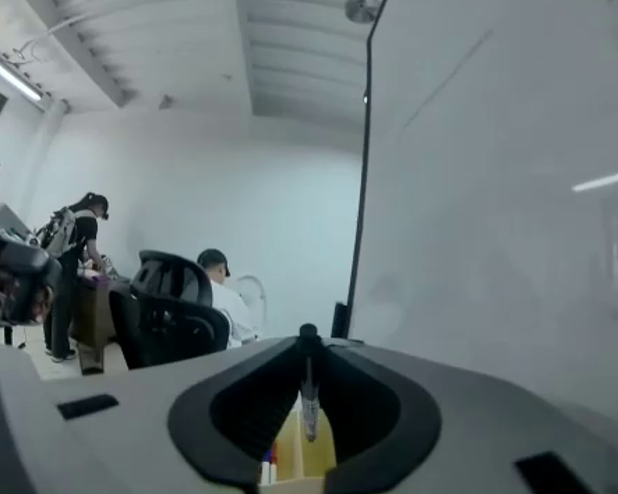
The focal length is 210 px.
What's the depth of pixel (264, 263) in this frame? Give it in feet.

About 7.2ft.

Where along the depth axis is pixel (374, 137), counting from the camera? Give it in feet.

About 1.0ft.

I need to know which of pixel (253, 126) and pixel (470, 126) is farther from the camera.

Pixel (253, 126).

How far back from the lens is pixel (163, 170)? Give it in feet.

About 7.0ft.

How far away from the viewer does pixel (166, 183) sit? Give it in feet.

About 7.0ft.

